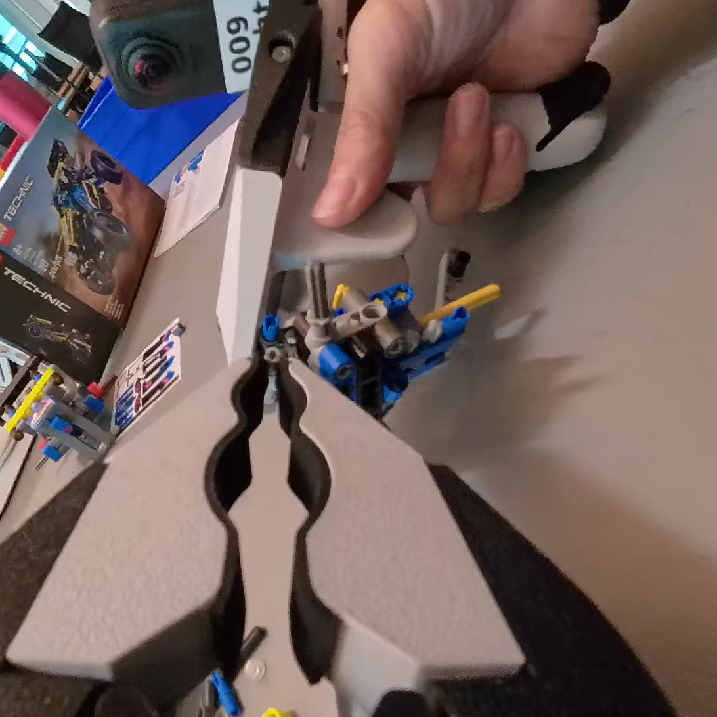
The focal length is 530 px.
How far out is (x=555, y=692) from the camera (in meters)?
0.06

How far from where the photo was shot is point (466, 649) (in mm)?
66

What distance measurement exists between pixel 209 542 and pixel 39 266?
443 mm

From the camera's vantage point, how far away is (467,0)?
188mm

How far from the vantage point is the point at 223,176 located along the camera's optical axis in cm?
49.6

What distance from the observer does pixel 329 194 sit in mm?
174

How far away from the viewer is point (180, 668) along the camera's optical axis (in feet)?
0.20

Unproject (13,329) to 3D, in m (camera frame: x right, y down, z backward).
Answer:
(-0.281, -0.024, -0.388)

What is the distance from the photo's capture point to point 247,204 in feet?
0.54

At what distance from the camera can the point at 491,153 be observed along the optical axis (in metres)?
0.21

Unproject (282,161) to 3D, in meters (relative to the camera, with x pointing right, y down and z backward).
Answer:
(-0.026, -0.059, -0.167)

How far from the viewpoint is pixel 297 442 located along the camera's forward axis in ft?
0.35

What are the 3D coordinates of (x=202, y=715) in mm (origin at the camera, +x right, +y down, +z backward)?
(-59, 134, -176)
